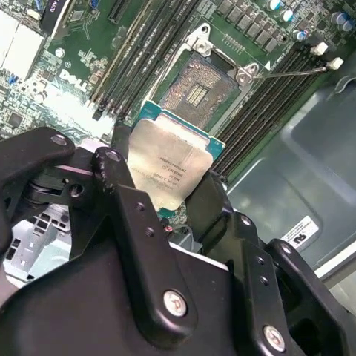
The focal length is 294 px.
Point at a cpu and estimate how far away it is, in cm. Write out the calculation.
Location: (168, 167)
Edges: (129, 140), (198, 182)
Apparent size = sqrt((198 - 129)^2 + (182 - 140)^2) = 81 px
Actual size ≈ 4.1 cm
Depth = focal length * actual size / apparent size = 294 * 4.1 / 81 = 14.9 cm
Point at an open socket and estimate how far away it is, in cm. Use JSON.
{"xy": [209, 86], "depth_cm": 26.6}
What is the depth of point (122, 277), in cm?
7.0
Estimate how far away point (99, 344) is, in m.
0.055
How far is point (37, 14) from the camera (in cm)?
23.6
